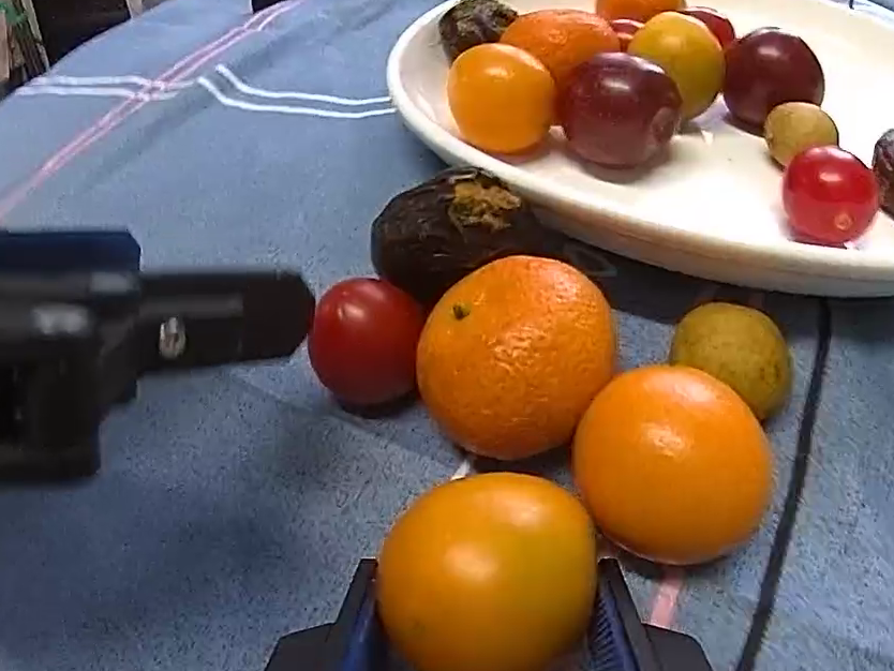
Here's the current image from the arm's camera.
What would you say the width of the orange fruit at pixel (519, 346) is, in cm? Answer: 3.8 cm.
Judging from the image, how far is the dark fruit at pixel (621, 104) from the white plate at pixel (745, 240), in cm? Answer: 7.3 cm.
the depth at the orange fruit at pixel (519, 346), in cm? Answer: 12.6 cm.
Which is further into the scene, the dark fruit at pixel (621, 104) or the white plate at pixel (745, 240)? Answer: The dark fruit.
